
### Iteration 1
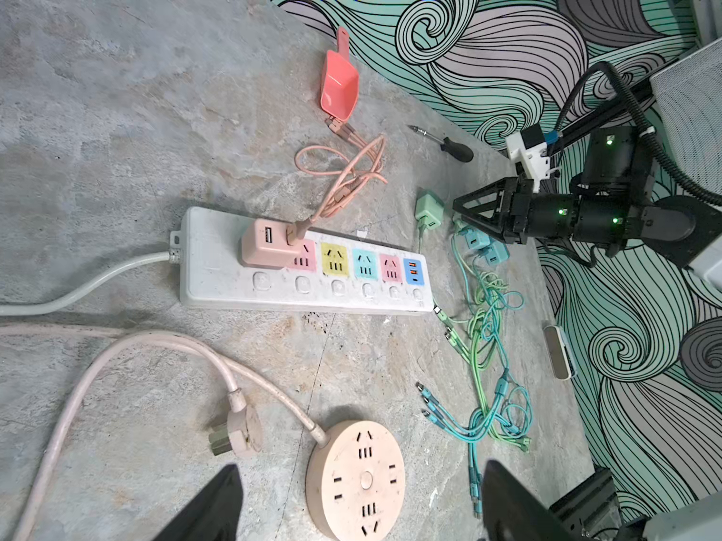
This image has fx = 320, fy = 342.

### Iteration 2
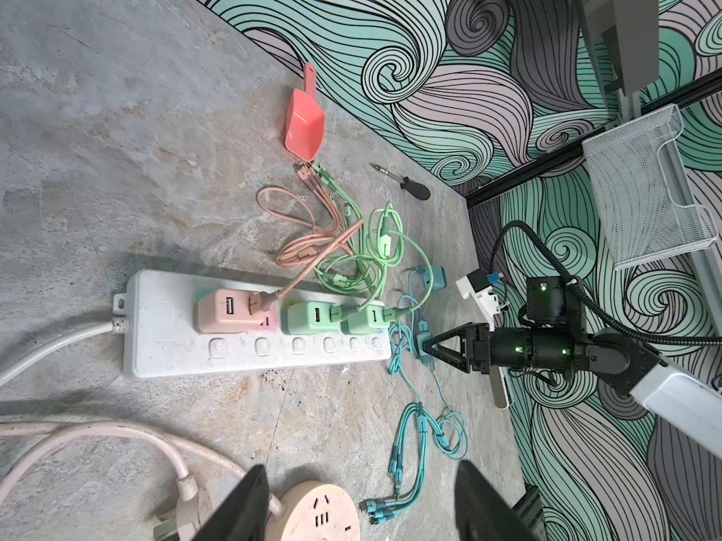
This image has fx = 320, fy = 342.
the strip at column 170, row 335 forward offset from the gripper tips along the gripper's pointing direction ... 14.9 cm.
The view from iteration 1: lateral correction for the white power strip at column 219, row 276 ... Left.
